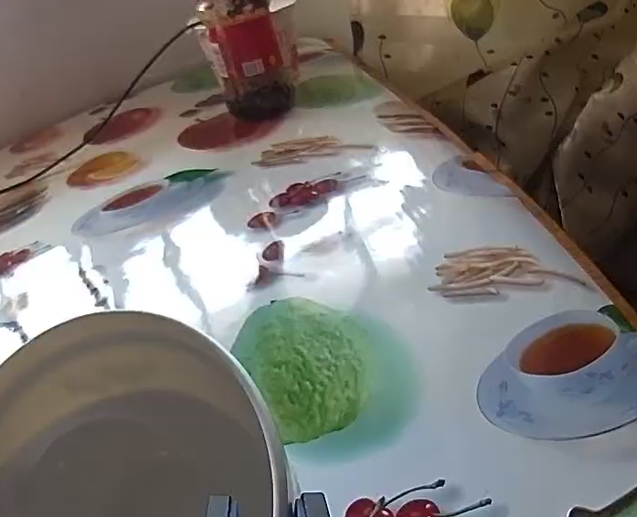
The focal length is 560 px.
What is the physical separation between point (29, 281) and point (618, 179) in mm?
539

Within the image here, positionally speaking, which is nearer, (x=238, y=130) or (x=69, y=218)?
(x=69, y=218)

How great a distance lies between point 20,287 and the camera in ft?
1.21

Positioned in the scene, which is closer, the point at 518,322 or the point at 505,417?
the point at 505,417

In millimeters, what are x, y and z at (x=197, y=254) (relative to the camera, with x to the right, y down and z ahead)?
(-76, -3, 351)

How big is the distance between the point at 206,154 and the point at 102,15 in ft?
1.02

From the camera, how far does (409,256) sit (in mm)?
311

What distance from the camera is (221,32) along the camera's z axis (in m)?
0.46

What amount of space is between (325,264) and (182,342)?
0.577ft

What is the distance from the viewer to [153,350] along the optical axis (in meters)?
0.15

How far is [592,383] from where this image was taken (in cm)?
22.3

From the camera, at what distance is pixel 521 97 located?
534 millimetres

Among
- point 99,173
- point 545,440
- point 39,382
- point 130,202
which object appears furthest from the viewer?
point 99,173

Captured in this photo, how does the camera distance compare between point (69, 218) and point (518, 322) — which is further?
point (69, 218)

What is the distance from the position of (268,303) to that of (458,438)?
0.13 metres

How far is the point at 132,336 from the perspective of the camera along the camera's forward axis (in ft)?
0.51

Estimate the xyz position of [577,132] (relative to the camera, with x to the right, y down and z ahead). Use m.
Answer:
(0.259, -0.134, 0.514)

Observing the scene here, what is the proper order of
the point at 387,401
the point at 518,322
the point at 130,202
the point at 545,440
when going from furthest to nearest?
the point at 130,202
the point at 518,322
the point at 387,401
the point at 545,440

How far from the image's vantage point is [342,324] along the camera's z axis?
11.02 inches

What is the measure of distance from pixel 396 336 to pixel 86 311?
0.19m

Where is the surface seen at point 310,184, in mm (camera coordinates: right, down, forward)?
(-5, -52, 394)

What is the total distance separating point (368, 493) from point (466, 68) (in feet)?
1.59

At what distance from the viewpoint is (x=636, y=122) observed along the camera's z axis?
18.77 inches
